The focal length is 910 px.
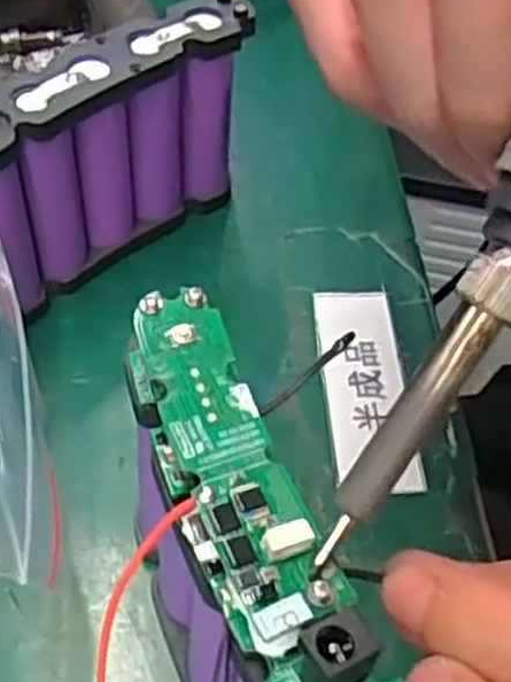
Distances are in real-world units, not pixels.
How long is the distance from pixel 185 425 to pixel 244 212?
0.594ft

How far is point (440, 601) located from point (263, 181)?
23.4 cm

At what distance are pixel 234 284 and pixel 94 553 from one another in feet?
0.374

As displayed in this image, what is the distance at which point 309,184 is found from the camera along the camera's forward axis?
363 millimetres

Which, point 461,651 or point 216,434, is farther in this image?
point 216,434

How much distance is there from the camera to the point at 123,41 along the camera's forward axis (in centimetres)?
28.7

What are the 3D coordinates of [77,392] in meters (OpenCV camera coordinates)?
(-0.058, 0.017, 0.292)

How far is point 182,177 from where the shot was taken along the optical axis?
32.9 cm

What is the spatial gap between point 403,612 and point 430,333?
0.551 ft

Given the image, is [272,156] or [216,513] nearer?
[216,513]

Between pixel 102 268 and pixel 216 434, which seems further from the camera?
pixel 102 268

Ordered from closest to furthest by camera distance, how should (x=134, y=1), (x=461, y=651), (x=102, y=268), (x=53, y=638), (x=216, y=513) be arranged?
(x=461, y=651)
(x=216, y=513)
(x=53, y=638)
(x=102, y=268)
(x=134, y=1)

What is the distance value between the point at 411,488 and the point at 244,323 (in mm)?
81

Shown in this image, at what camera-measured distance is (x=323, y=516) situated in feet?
0.881

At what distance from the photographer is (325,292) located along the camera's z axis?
0.325 m

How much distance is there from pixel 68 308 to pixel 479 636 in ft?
0.670

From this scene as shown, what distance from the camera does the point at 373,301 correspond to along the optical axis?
323 millimetres

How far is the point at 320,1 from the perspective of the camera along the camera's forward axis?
179 mm

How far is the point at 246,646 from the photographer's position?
6.45 inches

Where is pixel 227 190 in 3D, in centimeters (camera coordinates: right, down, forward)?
(-1.1, -5.7, 34.8)

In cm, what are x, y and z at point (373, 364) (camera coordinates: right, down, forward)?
(3.9, 0.8, 30.5)

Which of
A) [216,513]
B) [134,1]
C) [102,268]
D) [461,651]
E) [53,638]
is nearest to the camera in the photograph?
[461,651]

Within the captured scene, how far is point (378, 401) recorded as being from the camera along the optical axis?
0.297 meters
